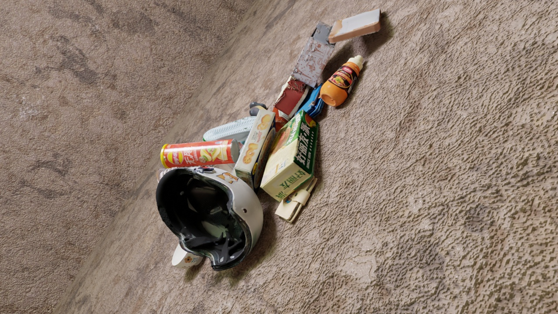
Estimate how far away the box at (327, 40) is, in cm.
110.0
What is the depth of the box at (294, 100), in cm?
116.3
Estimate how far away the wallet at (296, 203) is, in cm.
89.7
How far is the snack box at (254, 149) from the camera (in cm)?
105.2
